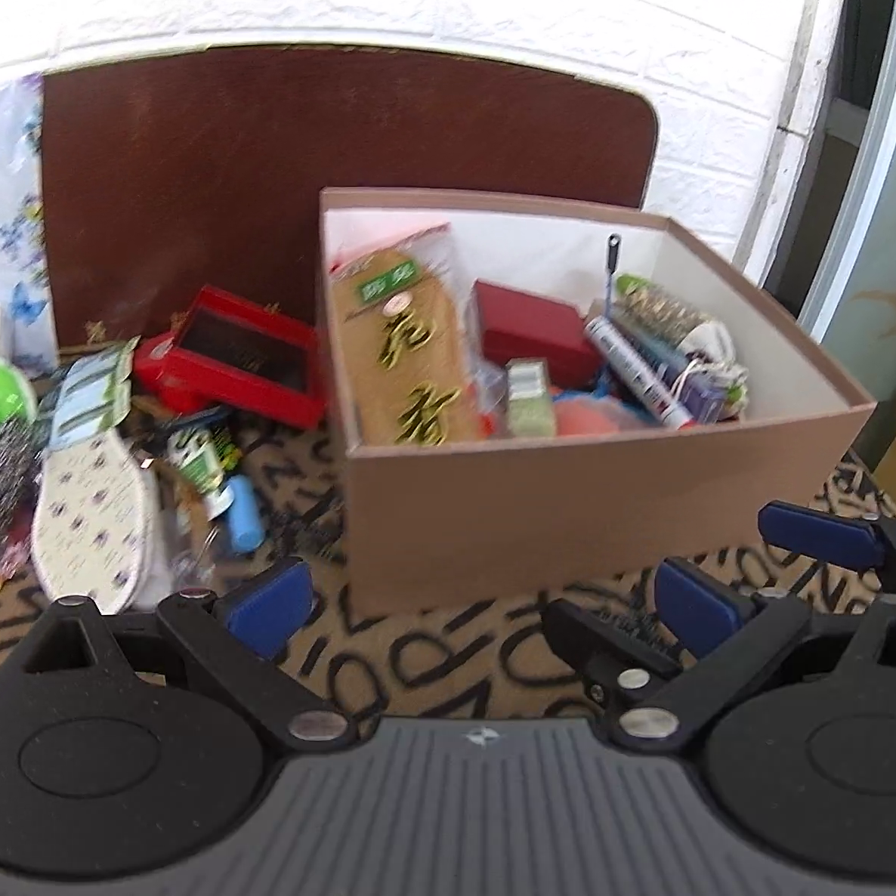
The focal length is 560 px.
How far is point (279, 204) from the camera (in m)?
0.373
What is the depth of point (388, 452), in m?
0.190
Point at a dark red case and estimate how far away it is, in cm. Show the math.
Position in the image: (529, 330)
Opposite edges: (477, 315), (604, 361)
Size in the image = sqrt((604 - 477)^2 + (361 - 315)^2) = 135 px
True size: about 9.0 cm
Depth = focal length * true size / size in the image = 560 * 9.0 / 135 = 37.3 cm
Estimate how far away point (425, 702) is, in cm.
23.6
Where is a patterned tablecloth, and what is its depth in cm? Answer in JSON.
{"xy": [415, 670], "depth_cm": 24.9}
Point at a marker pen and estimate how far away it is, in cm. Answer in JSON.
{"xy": [638, 375], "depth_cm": 33.8}
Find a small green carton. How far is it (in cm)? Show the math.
Position in the image: (530, 398)
Opposite edges: (506, 398), (552, 398)
Size in the image = 552 - 506 = 46 px
True size: about 2.4 cm
Depth = focal length * true size / size in the image = 560 * 2.4 / 46 = 29.2 cm
